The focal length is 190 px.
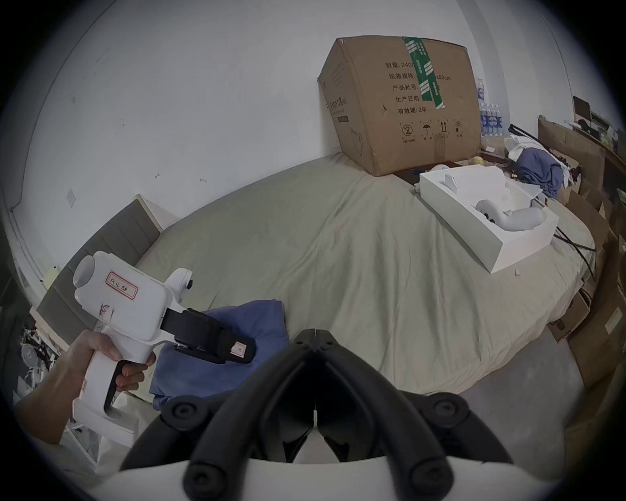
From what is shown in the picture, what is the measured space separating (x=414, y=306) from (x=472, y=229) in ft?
0.571

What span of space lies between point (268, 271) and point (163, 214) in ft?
4.697

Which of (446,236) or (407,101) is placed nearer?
(446,236)

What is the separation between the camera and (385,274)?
0.284 metres

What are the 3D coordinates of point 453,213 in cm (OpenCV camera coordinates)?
(27.0, -7.2, 29.5)

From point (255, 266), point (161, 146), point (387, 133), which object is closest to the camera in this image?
point (255, 266)

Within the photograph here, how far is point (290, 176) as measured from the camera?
3.056ft

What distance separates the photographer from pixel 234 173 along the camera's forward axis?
112.5 cm

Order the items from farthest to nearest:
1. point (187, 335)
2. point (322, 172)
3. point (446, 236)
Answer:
1. point (322, 172)
2. point (446, 236)
3. point (187, 335)

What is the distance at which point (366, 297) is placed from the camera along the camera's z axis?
0.263 metres

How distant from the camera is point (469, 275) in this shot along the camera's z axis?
22.5cm

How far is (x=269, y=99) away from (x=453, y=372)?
1.333m

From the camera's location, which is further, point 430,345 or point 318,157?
point 318,157

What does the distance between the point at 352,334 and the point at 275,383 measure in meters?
0.189

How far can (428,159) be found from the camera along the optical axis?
0.567 meters

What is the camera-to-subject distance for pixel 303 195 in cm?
64.8

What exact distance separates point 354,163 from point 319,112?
1.583 feet

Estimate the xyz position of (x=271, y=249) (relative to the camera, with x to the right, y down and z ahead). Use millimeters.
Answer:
(-99, -2, 442)

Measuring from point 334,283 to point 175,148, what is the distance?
4.549 ft

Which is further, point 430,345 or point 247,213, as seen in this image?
point 247,213

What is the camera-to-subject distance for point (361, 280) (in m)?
0.291

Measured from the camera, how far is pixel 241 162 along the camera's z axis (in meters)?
1.087

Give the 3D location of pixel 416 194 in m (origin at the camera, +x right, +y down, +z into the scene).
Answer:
(0.276, -0.151, 0.444)
